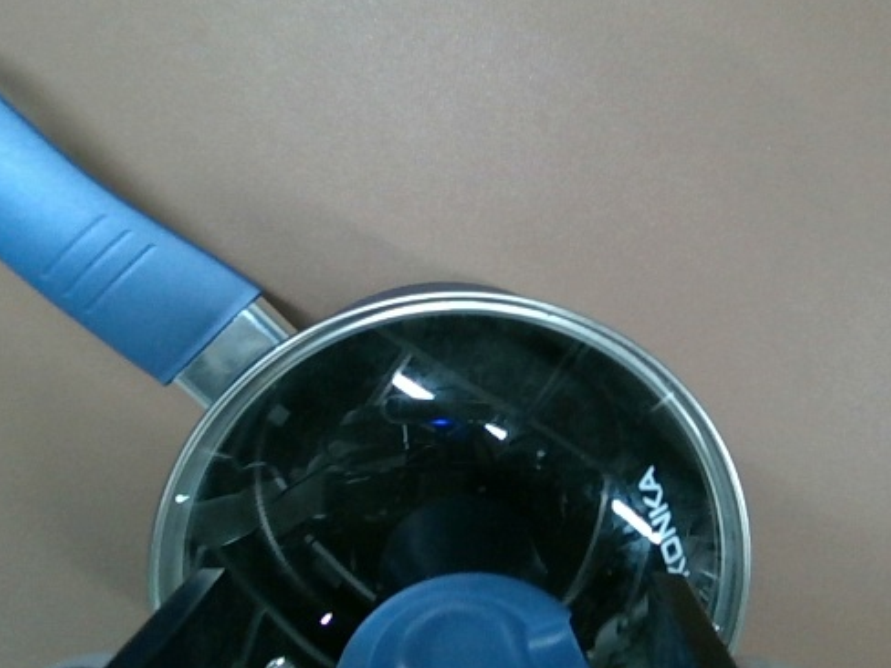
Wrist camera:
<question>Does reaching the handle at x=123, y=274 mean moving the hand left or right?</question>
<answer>It's left for the handle at x=123, y=274.</answer>
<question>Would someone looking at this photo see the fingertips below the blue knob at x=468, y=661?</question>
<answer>Nope.</answer>
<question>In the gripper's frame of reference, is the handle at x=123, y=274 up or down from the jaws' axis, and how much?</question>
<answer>Go 7.2 cm up.</answer>
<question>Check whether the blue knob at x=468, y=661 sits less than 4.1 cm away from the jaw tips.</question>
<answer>Yep</answer>
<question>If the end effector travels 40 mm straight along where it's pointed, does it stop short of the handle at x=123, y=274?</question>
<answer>Nope</answer>
